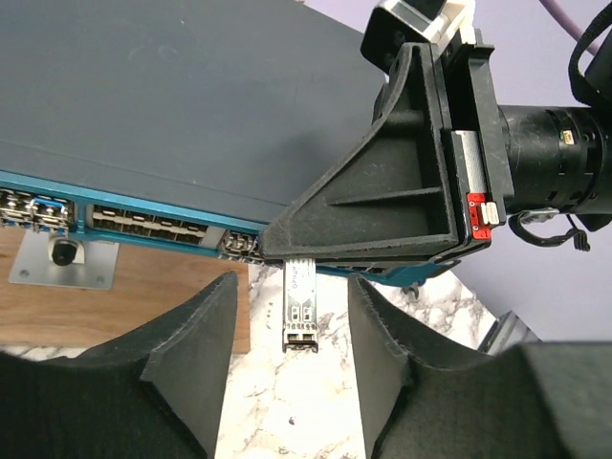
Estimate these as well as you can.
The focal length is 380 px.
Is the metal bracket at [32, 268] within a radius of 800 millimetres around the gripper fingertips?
yes
